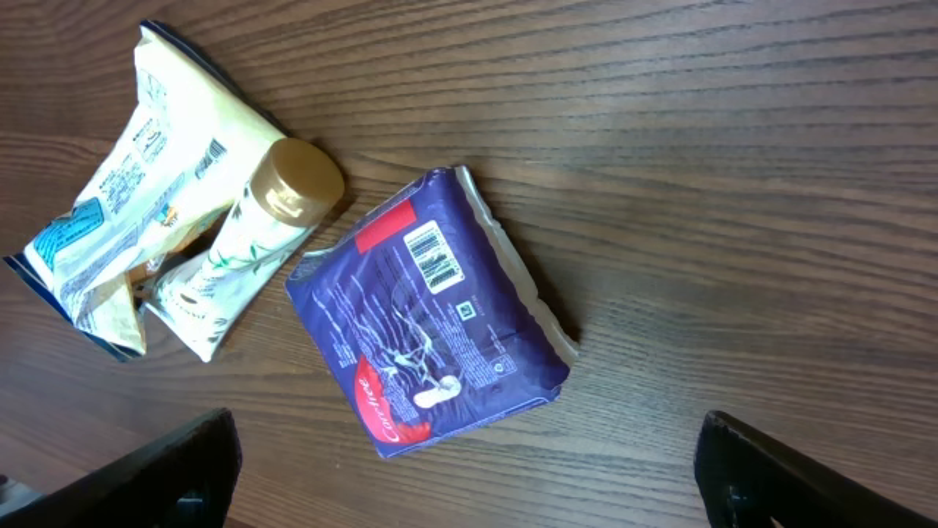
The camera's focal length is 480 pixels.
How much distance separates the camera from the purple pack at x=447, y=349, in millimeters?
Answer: Approx. 240 mm
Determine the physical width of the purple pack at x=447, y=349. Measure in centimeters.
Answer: Approx. 12.4 cm
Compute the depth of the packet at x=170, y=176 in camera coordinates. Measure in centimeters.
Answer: Approx. 31.2 cm
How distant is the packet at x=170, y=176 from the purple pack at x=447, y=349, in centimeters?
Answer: Approx. 22.3 cm
